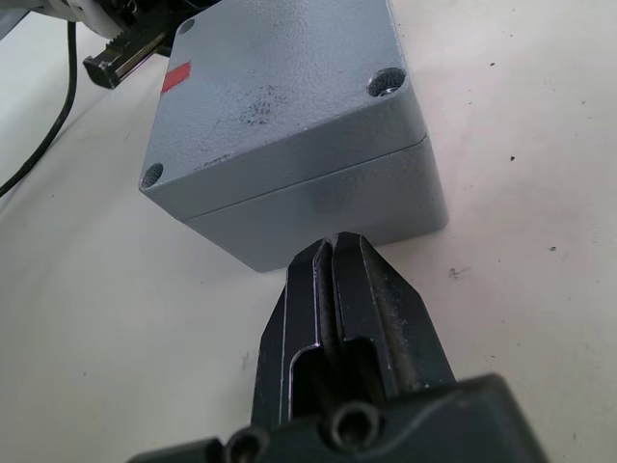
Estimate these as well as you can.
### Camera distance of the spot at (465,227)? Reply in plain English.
0.121 meters.

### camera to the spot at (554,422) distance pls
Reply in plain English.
I'd estimate 0.089 meters.

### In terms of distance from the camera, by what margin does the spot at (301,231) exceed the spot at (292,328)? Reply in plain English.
Around 0.044 meters, I think.

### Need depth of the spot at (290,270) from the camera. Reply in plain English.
Maybe 0.084 meters.

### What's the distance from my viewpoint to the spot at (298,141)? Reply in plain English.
The spot at (298,141) sits about 0.087 meters away.

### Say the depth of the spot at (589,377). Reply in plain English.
Roughly 0.091 meters from the viewpoint.

